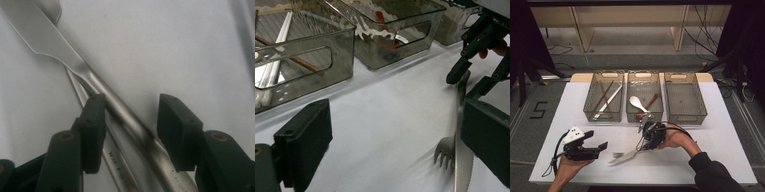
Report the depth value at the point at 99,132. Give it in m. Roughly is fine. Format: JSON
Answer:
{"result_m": 0.07}
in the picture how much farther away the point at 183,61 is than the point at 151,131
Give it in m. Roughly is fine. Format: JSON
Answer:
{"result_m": 0.02}
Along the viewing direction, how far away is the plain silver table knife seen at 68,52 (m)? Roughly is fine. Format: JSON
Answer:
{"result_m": 0.11}
